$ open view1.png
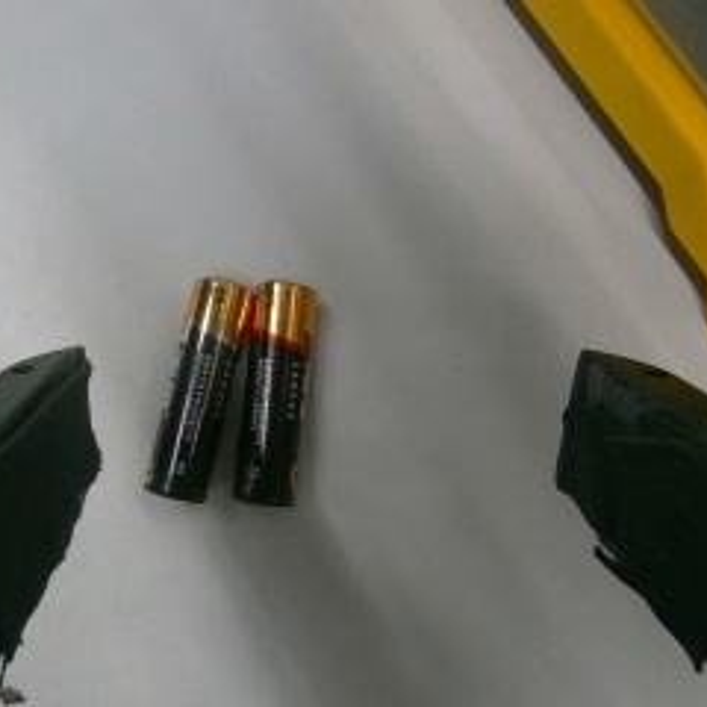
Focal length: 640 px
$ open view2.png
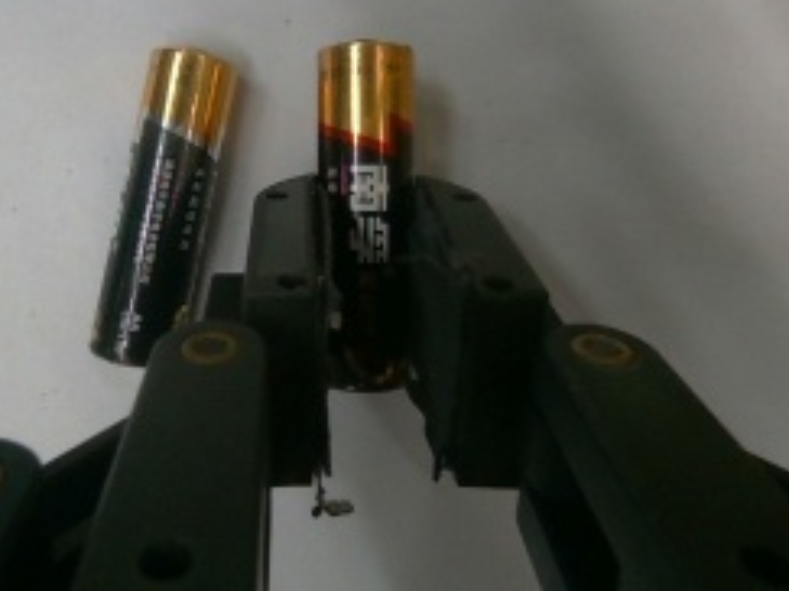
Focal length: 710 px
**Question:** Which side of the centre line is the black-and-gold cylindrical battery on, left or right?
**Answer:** left

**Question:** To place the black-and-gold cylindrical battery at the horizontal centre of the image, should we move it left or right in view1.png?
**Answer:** right

